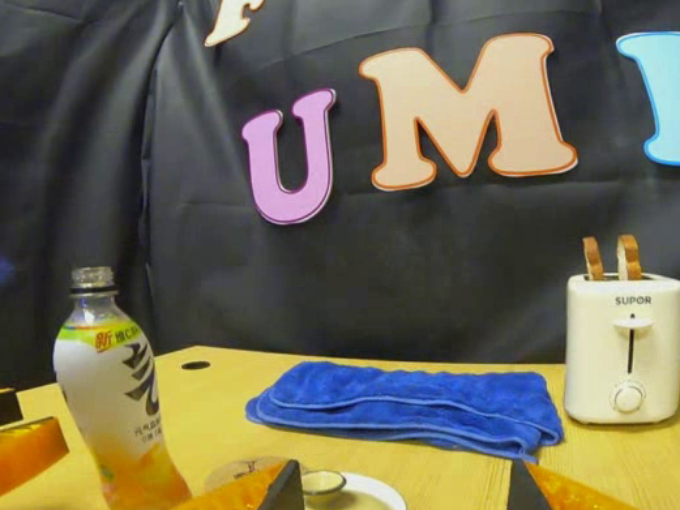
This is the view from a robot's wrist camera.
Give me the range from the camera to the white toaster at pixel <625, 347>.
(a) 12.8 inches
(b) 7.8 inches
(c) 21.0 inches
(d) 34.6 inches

a

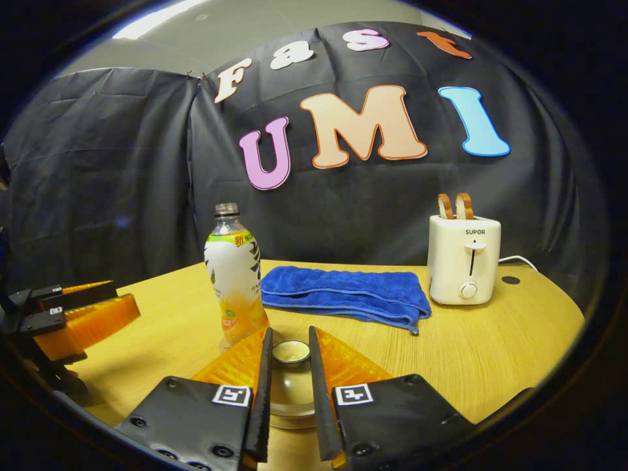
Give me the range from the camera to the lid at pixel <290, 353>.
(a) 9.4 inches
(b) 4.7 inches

b

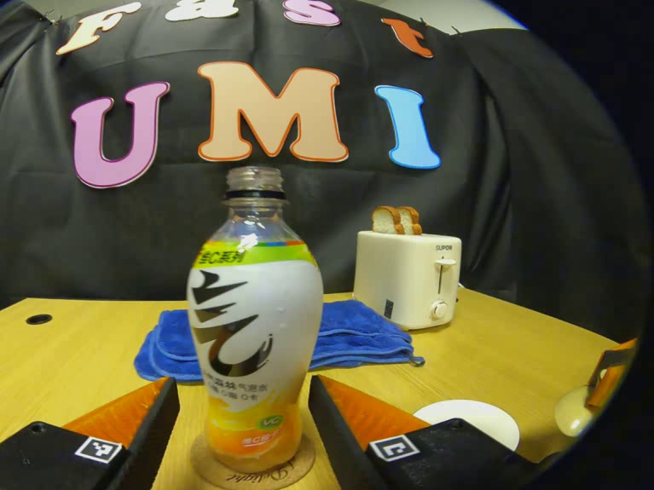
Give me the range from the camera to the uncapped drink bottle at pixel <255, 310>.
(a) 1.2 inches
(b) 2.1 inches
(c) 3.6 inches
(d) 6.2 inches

c

